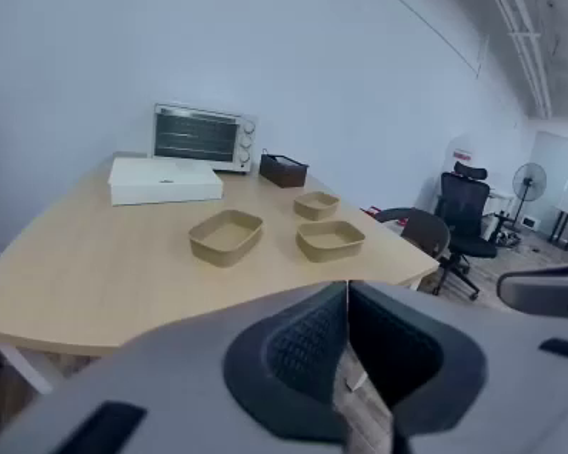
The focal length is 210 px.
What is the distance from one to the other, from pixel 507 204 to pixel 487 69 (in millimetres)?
2072

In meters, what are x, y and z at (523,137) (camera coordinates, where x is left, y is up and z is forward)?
(-4.799, 1.552, 2.376)

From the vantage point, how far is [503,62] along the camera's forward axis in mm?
1351

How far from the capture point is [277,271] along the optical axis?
0.459 m

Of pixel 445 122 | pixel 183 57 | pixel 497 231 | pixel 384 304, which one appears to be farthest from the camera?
pixel 445 122

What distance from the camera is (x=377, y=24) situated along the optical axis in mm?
917

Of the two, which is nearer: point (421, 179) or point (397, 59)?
point (397, 59)

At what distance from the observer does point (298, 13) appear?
2.662 ft

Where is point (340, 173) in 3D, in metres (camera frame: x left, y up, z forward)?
(-0.382, 0.364, 1.415)

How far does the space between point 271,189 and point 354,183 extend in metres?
0.848

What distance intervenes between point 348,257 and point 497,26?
3529 mm

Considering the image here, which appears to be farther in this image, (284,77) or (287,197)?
(284,77)

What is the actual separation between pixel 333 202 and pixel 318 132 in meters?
0.661

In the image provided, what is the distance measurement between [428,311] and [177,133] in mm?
947

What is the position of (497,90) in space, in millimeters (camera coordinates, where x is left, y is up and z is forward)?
(-2828, 1729, 1562)

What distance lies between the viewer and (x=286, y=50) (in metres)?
0.915

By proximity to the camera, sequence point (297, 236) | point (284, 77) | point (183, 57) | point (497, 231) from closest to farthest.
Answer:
point (297, 236) < point (183, 57) < point (284, 77) < point (497, 231)

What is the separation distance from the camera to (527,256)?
1.847 metres

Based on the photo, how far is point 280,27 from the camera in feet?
2.755

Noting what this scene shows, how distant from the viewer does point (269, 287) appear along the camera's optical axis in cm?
42.0

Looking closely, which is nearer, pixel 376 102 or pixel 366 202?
pixel 376 102

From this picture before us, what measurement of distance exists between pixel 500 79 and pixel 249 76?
3.367m

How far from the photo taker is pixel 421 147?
1558 mm
